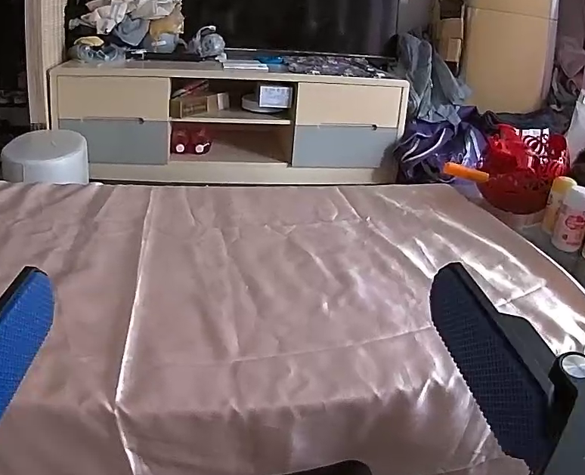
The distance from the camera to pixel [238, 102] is 74.8in.
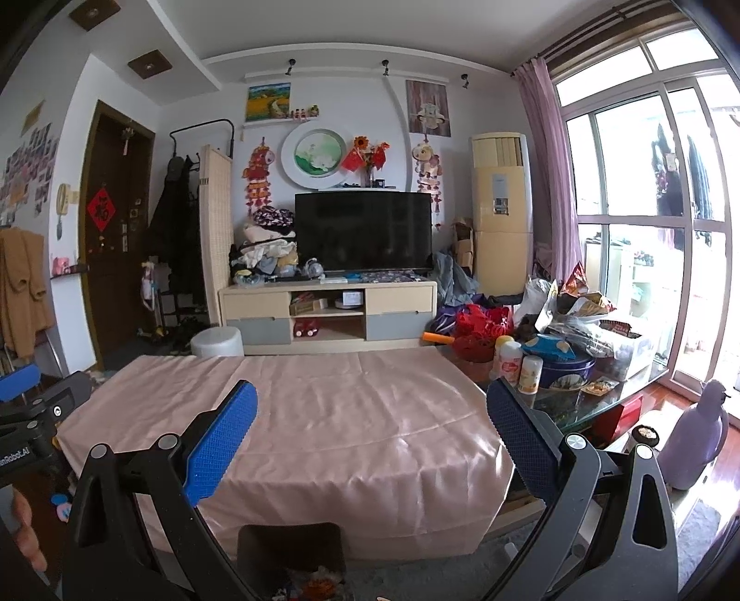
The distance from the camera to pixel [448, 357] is 31.2in.
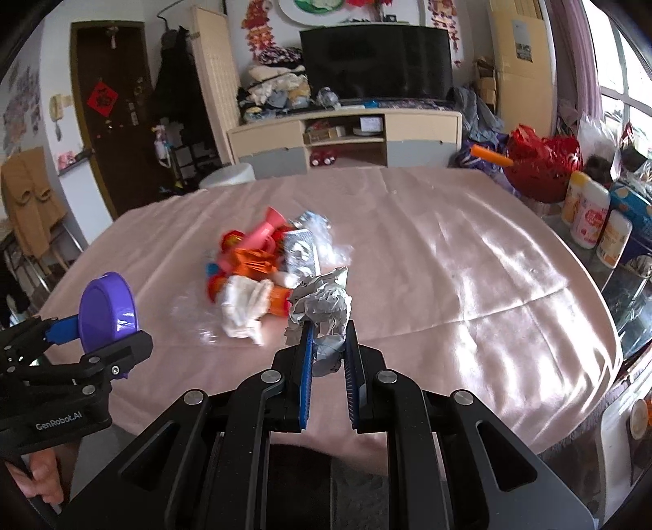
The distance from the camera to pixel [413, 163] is 54.8in.
